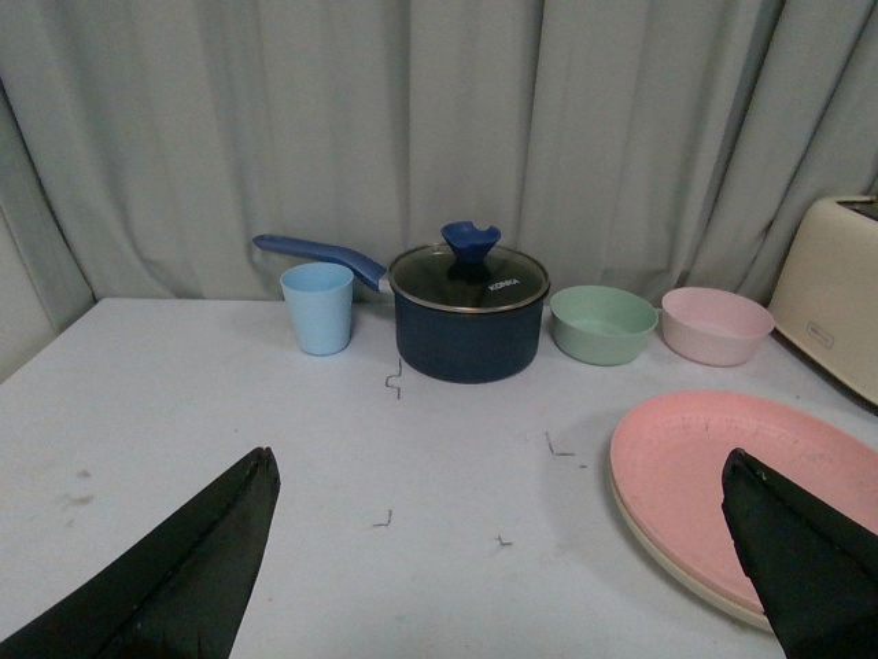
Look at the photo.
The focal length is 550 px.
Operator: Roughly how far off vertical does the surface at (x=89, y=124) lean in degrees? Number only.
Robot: 8
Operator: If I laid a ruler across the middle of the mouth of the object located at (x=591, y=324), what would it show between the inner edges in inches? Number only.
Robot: 4.2
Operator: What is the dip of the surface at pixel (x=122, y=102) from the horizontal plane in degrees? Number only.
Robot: 85
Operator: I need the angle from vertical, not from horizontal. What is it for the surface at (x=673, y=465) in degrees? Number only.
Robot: 87
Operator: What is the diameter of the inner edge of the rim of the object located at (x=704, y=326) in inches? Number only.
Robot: 4.3
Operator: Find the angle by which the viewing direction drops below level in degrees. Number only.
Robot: 29
